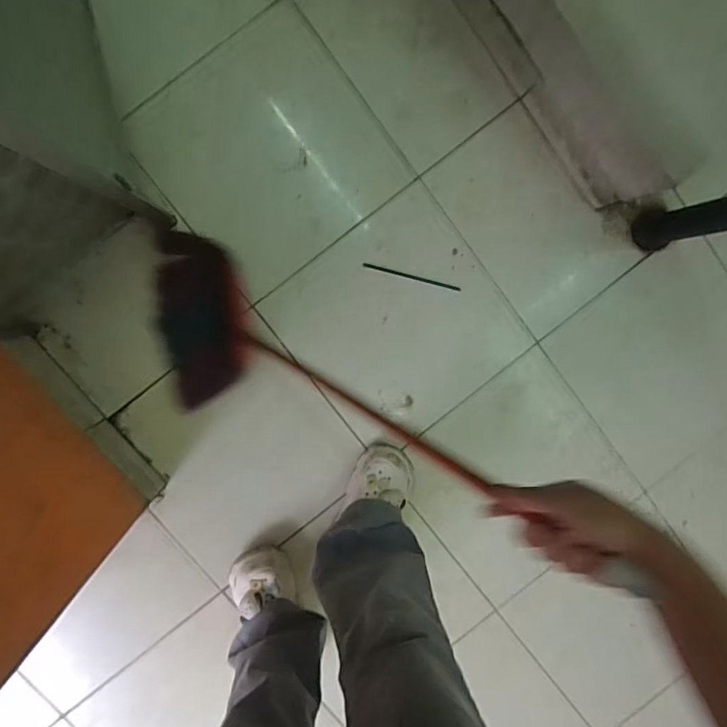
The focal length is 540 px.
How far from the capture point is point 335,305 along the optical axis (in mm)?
1016

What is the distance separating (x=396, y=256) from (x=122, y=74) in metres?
0.603

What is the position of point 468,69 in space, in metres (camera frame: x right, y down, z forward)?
(0.185, -0.517, 0.949)

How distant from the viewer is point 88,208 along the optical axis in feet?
2.246

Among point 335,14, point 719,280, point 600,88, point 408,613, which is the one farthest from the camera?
point 719,280

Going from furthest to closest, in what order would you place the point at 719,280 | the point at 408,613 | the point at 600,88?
the point at 719,280 > the point at 600,88 > the point at 408,613

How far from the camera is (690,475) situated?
3.759 feet

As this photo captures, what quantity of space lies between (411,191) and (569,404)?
1.715ft

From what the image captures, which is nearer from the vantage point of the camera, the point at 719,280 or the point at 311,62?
the point at 311,62

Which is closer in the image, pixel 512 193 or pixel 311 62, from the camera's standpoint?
pixel 311 62

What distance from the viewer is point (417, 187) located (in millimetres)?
1013

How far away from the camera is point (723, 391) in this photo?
1133mm

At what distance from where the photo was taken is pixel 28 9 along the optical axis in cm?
54.5

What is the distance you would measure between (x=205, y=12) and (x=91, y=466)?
78.0 cm

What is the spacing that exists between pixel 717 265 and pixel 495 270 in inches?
17.62

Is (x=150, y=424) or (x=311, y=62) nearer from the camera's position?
(x=311, y=62)

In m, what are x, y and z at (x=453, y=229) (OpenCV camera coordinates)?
(0.171, -0.255, 1.026)

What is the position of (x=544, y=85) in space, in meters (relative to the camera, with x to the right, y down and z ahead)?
(0.310, -0.475, 0.926)

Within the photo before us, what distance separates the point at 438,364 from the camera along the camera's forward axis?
3.436ft

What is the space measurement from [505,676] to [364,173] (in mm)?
1032

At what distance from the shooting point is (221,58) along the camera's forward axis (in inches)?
34.68

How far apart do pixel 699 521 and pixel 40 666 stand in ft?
4.456

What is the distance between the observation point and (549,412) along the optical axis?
1.081m
